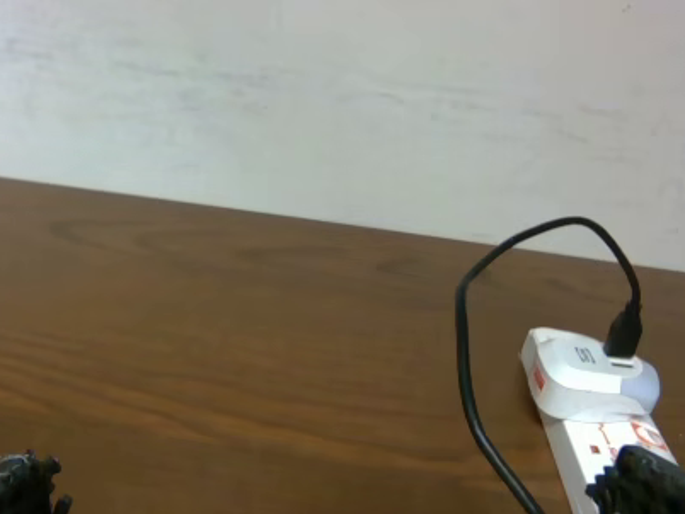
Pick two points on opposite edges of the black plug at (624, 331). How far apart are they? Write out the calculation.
Real size: about 3.4 cm
Opposite edges: (616, 357), (634, 304)
Size in pixels = sqrt((634 - 616)^2 + (357 - 304)^2) = 56 px
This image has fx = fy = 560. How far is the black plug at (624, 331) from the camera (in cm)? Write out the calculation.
Depth = focal length * real size / size in pixels = 560 * 3.4 / 56 = 34.0 cm
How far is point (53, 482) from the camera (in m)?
0.29
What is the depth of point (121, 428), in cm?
32.9
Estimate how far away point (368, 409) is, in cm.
36.0
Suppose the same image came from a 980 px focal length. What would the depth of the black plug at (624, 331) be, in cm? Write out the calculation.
Depth = focal length * real size / size in pixels = 980 * 3.4 / 56 = 59.5 cm
